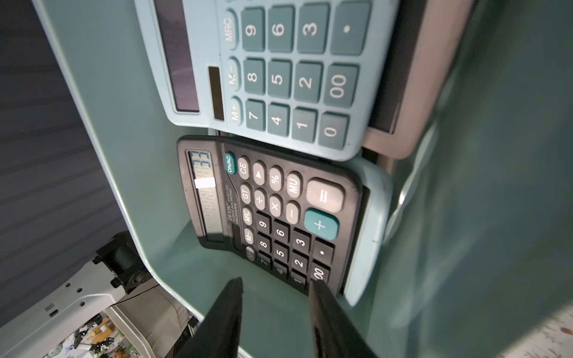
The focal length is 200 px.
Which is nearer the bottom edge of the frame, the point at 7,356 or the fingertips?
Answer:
The point at 7,356
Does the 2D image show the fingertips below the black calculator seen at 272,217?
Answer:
Yes
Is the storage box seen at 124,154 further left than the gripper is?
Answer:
Yes
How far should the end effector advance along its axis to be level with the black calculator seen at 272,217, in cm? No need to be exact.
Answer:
About 7 cm
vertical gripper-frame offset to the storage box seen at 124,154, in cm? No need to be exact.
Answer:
Up by 3 cm
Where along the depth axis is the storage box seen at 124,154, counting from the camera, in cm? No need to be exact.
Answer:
About 15 cm
